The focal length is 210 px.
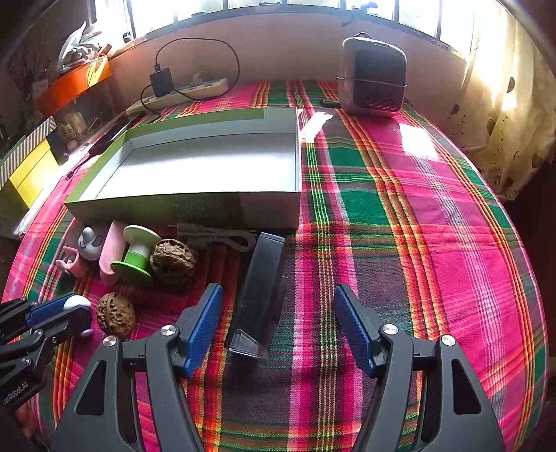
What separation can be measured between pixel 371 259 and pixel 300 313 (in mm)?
62

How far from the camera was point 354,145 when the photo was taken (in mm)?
227

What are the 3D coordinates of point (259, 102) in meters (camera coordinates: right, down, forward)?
(-0.030, -0.234, 0.329)

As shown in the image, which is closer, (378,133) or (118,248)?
(118,248)

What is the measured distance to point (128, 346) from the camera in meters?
0.063

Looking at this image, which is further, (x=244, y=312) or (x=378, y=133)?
(x=378, y=133)

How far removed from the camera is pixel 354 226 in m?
0.151

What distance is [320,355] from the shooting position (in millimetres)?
101

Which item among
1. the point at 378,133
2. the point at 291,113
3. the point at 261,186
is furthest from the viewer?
the point at 378,133

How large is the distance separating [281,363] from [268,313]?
33mm

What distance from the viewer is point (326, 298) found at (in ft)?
0.402

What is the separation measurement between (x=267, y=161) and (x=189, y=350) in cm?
17.9

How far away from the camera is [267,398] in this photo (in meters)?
0.088

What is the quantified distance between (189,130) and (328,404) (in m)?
0.301

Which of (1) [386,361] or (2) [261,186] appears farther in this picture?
(2) [261,186]

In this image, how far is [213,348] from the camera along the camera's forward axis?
0.106 meters

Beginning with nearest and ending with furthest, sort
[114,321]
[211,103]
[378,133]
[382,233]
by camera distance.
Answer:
[114,321] < [382,233] < [378,133] < [211,103]

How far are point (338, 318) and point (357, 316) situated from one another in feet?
0.077

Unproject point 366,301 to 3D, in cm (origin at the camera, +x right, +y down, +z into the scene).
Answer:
(5.5, 4.2, 11.9)

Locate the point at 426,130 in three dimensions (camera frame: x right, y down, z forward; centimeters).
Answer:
(26.4, -18.1, 27.6)

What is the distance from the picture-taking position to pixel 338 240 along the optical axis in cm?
14.7

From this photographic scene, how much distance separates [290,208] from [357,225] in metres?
0.055

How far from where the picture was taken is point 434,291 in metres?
0.117
